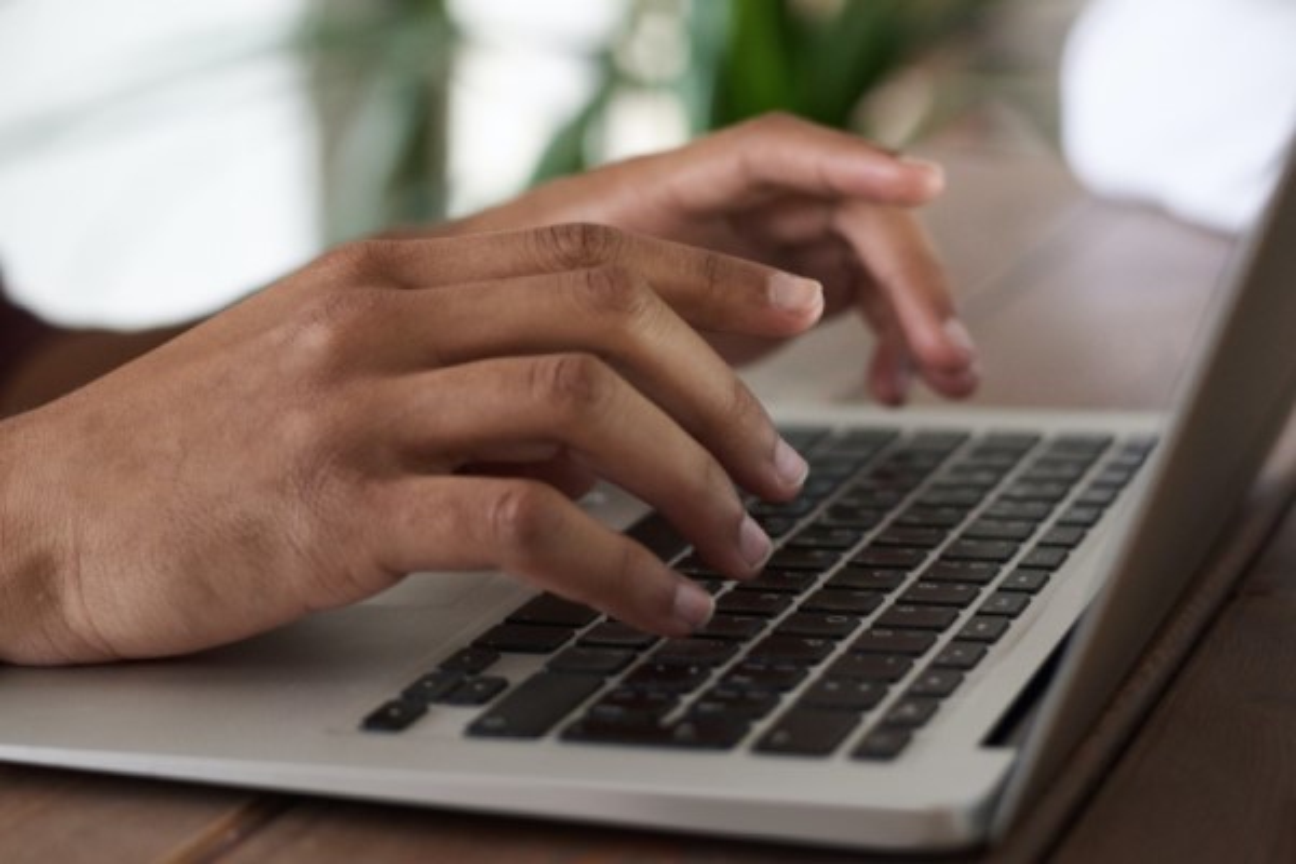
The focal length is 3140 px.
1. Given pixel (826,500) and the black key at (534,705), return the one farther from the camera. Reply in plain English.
Of the two, pixel (826,500) and the black key at (534,705), the farther is pixel (826,500).
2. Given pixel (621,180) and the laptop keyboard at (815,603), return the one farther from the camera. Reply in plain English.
Of the two, pixel (621,180) and the laptop keyboard at (815,603), the farther is pixel (621,180).
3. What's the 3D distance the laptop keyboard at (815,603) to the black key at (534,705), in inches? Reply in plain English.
The direct distance between the laptop keyboard at (815,603) and the black key at (534,705) works out to 3.6 in.
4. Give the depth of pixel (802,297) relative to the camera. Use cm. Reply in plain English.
Measured from the camera, pixel (802,297) is 74.0 cm away.
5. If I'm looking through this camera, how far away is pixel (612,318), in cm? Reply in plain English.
Relative to the camera, pixel (612,318) sits at a depth of 69.7 cm.
